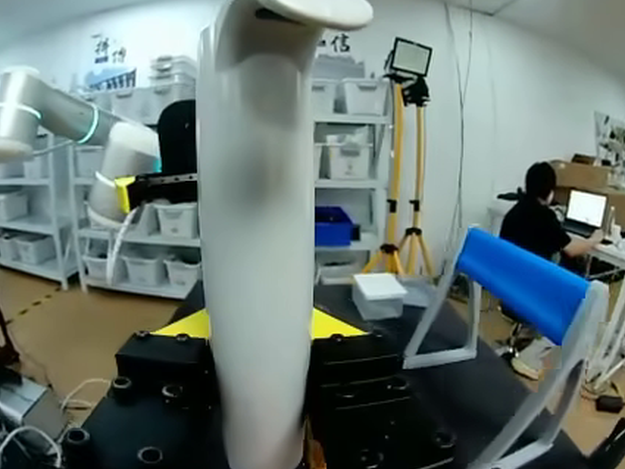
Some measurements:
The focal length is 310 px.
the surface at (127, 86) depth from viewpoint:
213 centimeters
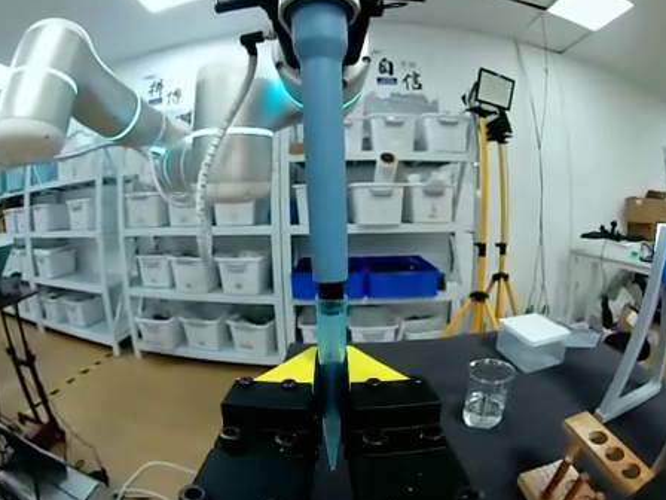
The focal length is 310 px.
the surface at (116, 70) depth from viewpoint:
220 centimeters
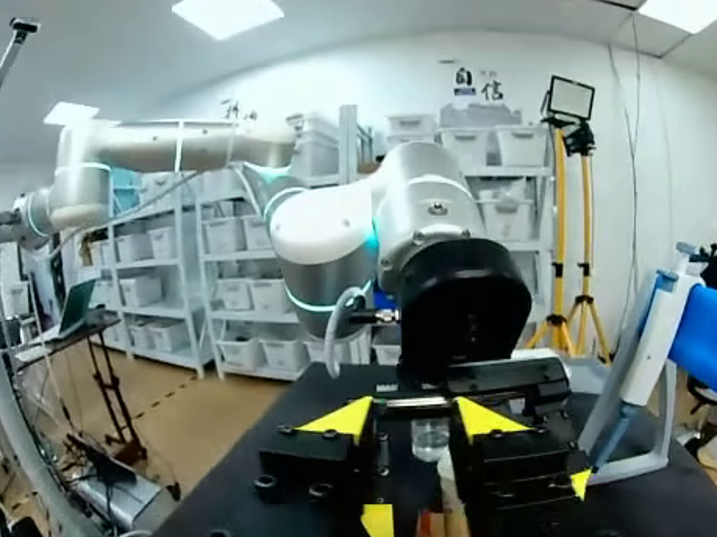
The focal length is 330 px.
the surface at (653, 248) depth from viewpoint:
179 centimeters
